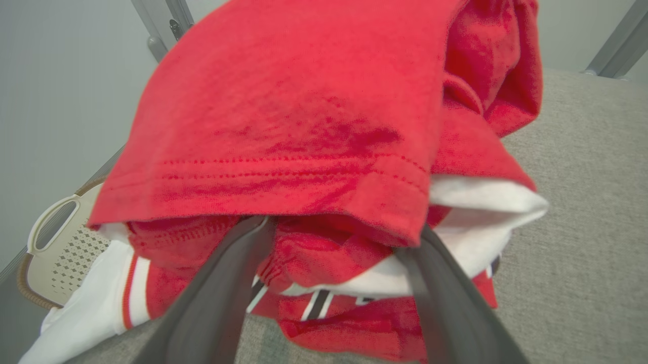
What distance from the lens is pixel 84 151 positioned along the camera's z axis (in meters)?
0.540

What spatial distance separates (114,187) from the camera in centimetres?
8.8

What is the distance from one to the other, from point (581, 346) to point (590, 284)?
0.105 ft

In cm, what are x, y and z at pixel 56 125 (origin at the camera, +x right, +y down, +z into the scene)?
(-55.1, -10.0, 48.0)

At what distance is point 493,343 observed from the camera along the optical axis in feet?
0.161

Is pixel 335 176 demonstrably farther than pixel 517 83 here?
No

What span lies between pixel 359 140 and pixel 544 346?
0.429ft

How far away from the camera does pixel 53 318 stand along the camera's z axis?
0.133m

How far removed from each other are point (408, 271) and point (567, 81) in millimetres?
280

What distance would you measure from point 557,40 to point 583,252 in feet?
1.738

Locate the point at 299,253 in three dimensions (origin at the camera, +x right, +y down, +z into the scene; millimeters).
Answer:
(-8, 26, 81)

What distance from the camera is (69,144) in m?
0.508

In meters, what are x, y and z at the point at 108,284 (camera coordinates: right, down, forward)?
(-0.112, 0.058, 0.123)

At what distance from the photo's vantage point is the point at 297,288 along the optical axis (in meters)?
0.089

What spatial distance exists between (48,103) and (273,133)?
0.668m

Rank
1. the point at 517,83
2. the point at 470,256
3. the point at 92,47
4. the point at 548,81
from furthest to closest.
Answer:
the point at 92,47
the point at 548,81
the point at 517,83
the point at 470,256

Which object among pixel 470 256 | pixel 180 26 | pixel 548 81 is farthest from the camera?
pixel 180 26

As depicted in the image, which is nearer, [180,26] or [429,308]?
[429,308]

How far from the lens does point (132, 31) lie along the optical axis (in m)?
0.579

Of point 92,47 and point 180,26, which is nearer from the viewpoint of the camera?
point 92,47

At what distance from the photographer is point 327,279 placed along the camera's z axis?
80 millimetres

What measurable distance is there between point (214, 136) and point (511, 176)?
0.309ft

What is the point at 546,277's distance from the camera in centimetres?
12.3
